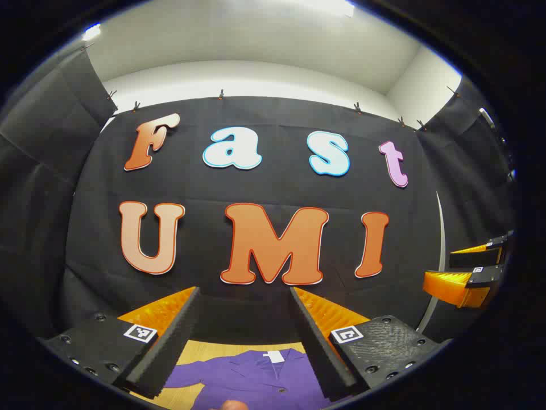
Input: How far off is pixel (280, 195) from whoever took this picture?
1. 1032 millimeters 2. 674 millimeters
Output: 2
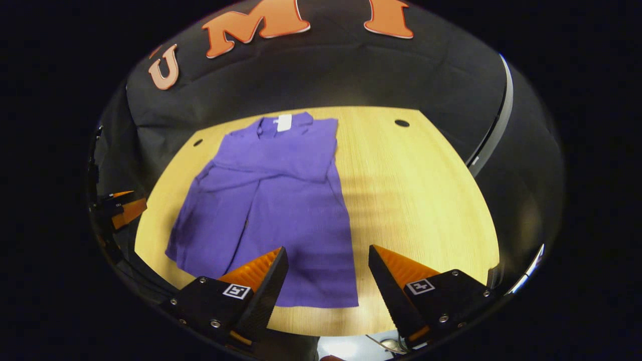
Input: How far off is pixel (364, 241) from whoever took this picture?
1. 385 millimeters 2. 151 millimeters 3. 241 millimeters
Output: 3
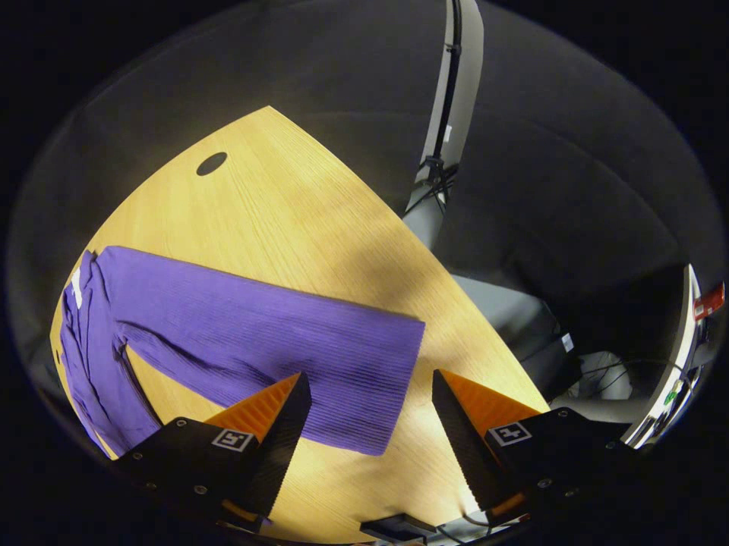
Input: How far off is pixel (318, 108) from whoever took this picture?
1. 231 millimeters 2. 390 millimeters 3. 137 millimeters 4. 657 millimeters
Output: 2
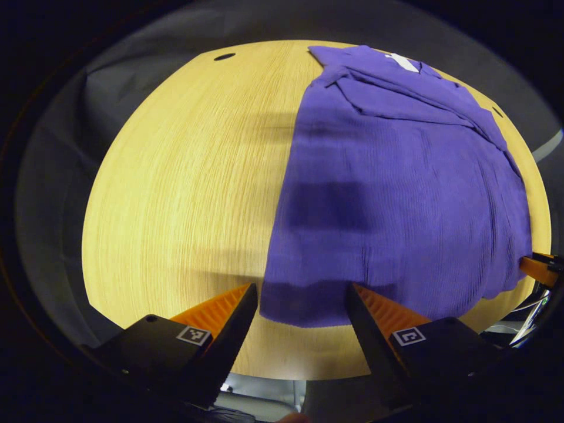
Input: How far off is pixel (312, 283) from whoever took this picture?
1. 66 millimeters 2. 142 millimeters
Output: 2
